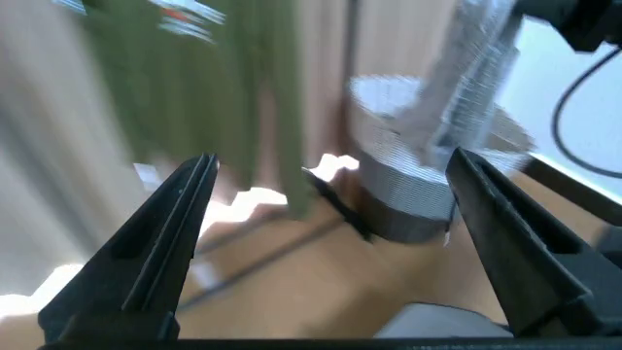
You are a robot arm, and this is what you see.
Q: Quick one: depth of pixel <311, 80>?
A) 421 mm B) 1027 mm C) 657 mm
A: B)
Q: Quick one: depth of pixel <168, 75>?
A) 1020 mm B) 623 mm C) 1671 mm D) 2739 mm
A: B)
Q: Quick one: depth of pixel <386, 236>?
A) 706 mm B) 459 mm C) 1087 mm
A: C)
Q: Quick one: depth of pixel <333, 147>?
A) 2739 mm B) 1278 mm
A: B)
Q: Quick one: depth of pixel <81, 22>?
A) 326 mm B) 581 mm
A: B)
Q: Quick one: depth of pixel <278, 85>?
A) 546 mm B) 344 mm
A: A)
